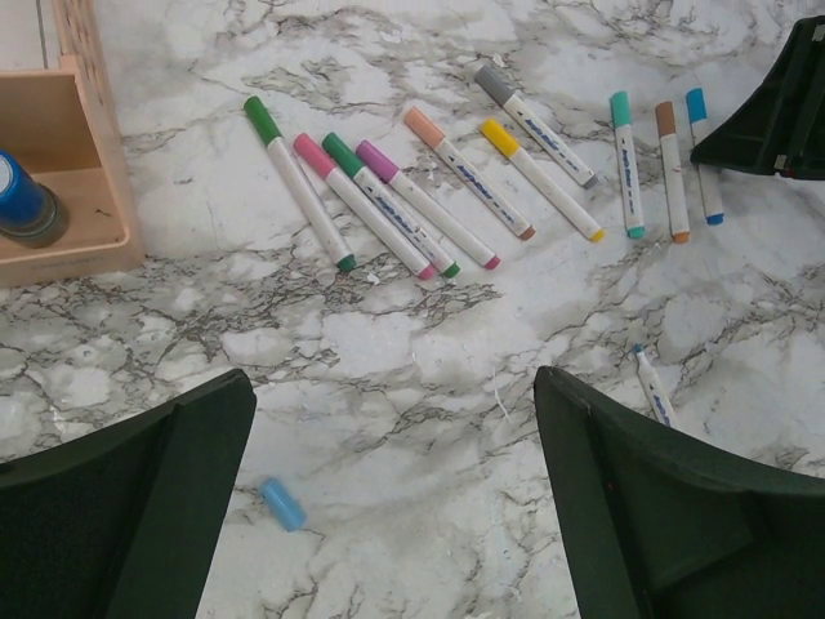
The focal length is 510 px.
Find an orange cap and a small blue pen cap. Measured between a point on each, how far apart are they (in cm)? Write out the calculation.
Orange cap: at (417, 119), depth ~ 34.8 cm
Small blue pen cap: at (285, 508), depth ~ 28.1 cm
Gap in the image plane ~ 25.4 cm
Depth gap = 34.8 - 28.1 = 6.7 cm
Distance = sqrt(gap in the image plane**2 + depth gap**2) = sqrt(25.4**2 + 6.7**2) = 26.3 cm
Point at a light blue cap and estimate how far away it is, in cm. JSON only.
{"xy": [620, 102], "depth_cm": 40.9}
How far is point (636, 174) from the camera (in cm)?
39.9
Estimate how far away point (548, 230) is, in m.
0.38
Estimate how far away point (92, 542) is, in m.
0.07
